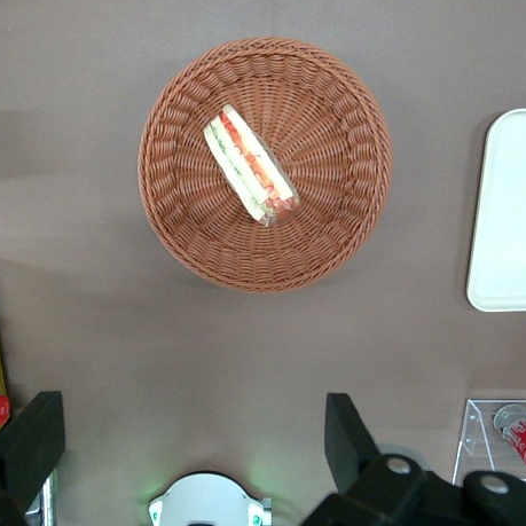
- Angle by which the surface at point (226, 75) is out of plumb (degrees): 29 deg
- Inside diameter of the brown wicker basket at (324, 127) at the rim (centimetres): 27.4 centimeters
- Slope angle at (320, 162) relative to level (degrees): 3 deg
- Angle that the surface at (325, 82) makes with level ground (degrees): 66 deg
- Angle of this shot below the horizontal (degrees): 71 deg
